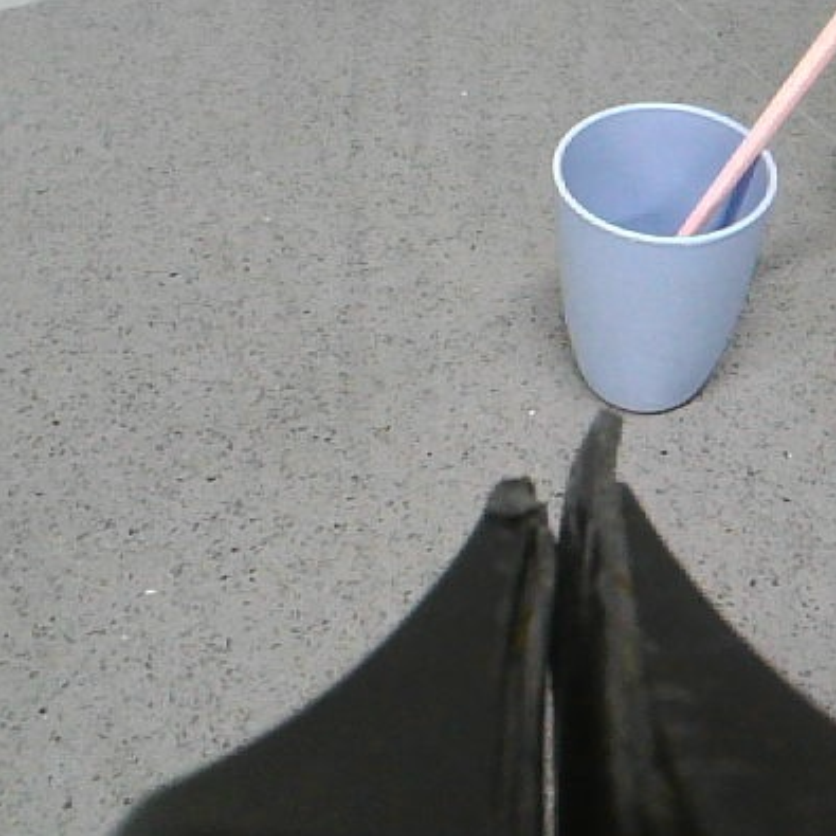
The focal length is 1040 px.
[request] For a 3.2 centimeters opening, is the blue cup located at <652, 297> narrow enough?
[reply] Nope
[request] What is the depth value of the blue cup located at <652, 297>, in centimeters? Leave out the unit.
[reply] 35.6
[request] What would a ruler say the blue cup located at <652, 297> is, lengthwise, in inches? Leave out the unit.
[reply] 4.7
